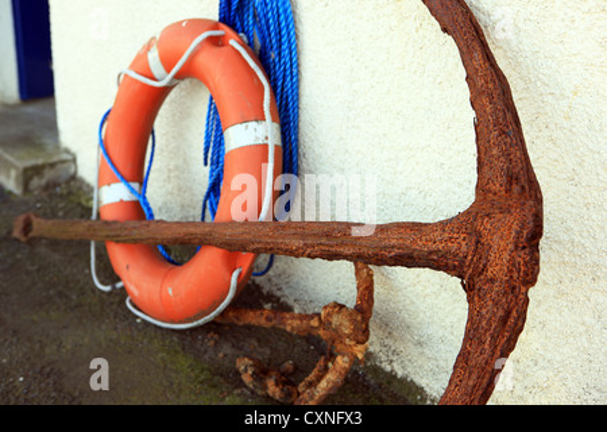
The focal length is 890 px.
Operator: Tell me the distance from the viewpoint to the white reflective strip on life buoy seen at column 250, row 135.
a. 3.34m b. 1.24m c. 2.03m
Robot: c
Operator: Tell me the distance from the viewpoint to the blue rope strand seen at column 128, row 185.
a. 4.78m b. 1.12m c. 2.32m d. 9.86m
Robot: c
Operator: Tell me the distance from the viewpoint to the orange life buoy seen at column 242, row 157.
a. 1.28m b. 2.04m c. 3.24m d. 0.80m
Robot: b
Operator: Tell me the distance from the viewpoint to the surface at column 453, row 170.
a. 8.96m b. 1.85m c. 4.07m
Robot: b
